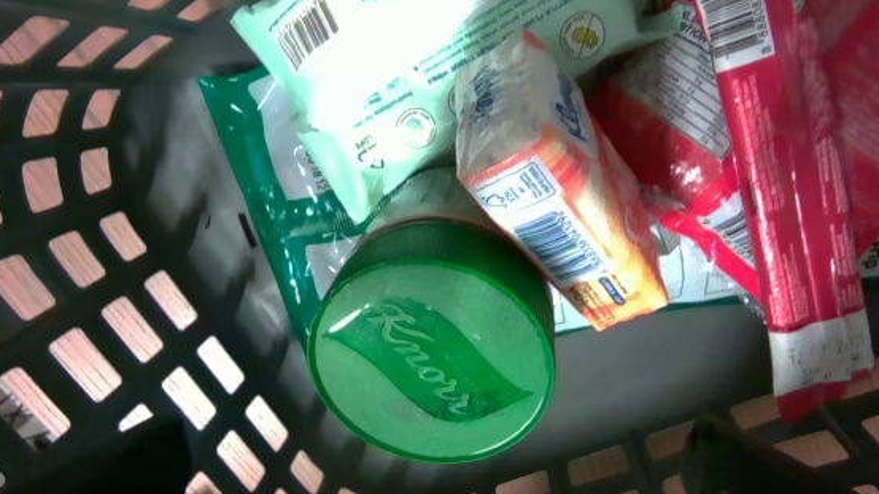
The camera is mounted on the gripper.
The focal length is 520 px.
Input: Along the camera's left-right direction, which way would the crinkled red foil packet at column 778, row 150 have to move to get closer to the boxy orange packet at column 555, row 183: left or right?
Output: Left.
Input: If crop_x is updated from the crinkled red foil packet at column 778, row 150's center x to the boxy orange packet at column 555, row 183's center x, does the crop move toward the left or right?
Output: Left.
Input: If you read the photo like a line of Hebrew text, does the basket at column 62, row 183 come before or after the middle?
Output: After.
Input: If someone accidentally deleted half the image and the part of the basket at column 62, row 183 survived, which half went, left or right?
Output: Right.
